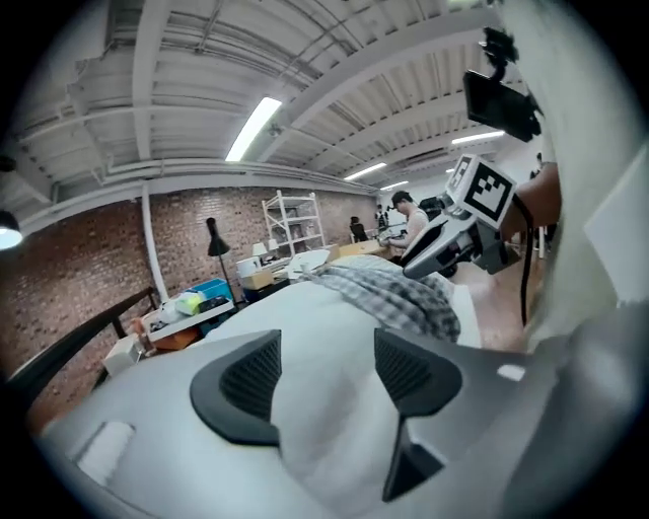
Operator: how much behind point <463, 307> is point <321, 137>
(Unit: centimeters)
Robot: 230cm.
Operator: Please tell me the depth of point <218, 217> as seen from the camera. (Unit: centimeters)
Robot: 235cm.
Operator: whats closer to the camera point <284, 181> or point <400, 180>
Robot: Point <284, 181>.
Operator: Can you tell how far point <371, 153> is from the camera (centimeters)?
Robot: 379cm.
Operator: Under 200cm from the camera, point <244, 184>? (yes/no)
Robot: No.
